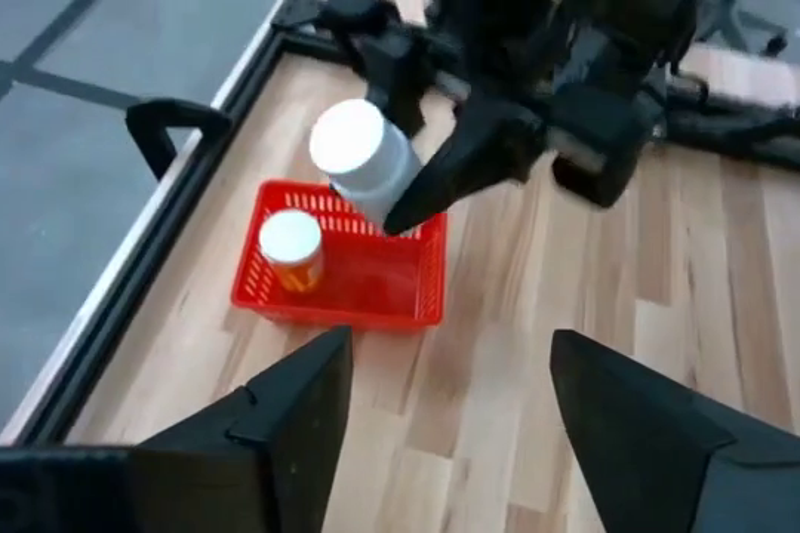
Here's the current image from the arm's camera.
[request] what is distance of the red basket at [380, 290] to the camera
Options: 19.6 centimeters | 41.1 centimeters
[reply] 41.1 centimeters
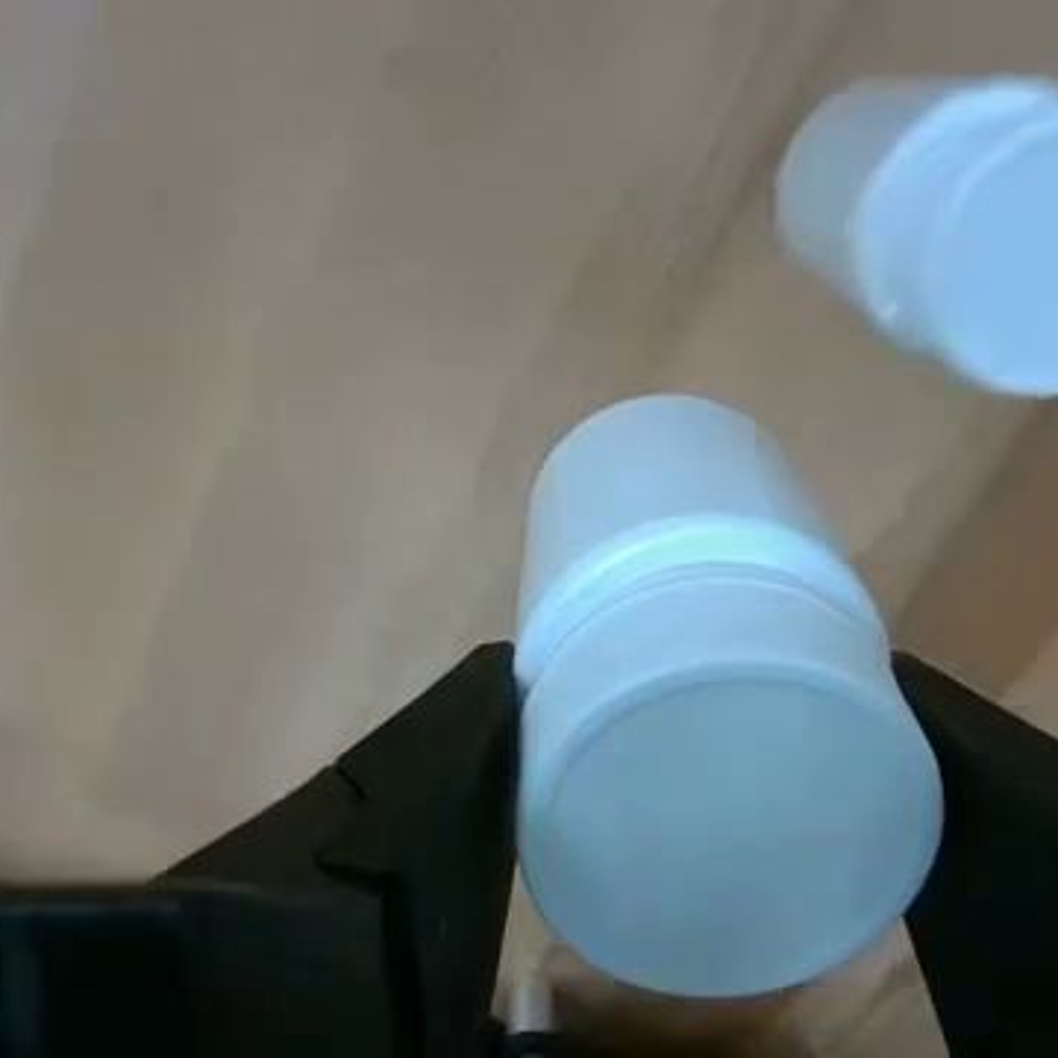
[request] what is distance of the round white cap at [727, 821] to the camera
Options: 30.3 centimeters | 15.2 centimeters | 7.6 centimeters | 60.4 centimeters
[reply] 7.6 centimeters
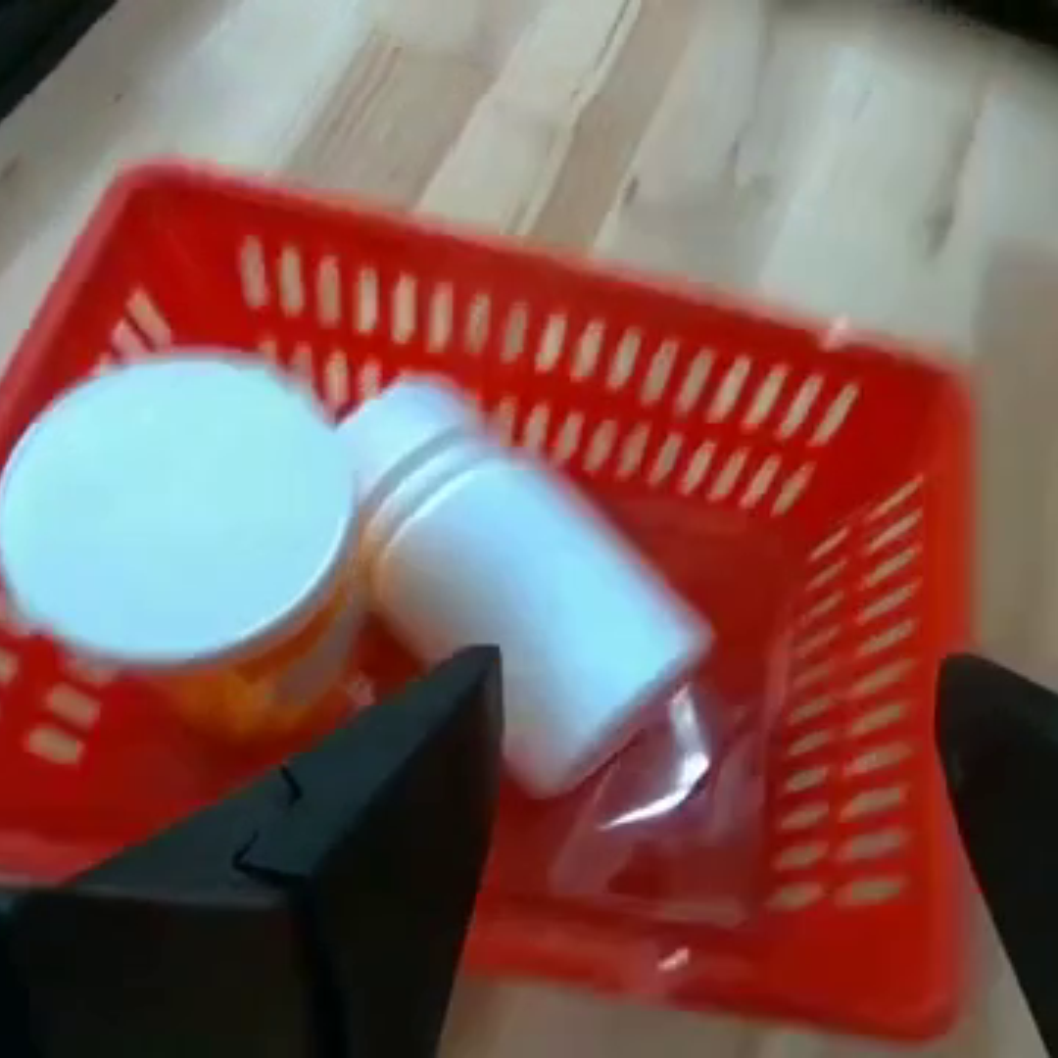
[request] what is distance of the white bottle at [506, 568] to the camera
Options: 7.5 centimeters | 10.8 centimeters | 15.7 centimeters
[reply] 15.7 centimeters
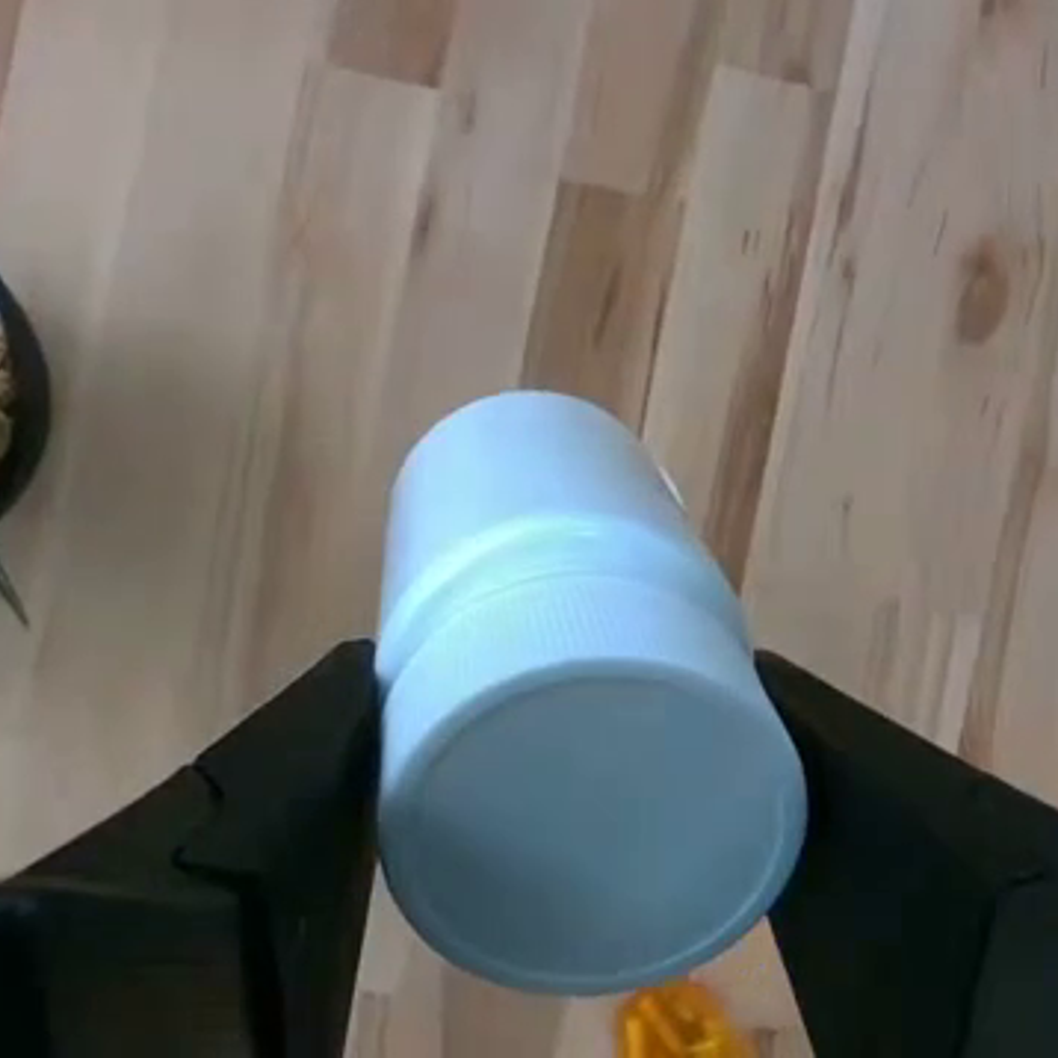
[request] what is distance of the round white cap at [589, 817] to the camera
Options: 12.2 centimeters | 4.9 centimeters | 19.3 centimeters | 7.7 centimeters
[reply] 7.7 centimeters
